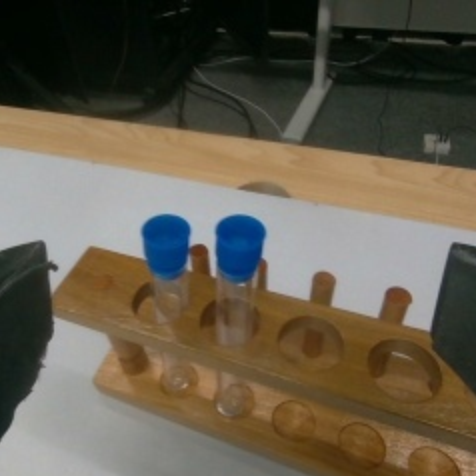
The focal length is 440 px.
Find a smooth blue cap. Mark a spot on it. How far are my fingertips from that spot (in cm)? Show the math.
Where the fingertips would meet: at (231, 264), depth ≈ 11.2 cm
Smooth blue cap: at (241, 231), depth ≈ 14.0 cm
Ahead = object depth − fingertip depth = 14.0 − 11.2 = 2.8 cm
Right of the fingertips ≈ 0.5 cm
Down from the fingertips ≈ -0.9 cm
Total distance = √(ahead² + right² + down²) = √(2.8² + 0.5² + (-0.9)²) = 3.0 cm
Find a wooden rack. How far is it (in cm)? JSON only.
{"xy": [367, 413], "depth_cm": 14.2}
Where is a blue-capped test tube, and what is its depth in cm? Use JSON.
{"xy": [167, 227], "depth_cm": 14.6}
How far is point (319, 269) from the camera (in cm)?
28.5
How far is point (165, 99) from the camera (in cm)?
178.3
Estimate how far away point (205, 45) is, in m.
2.002
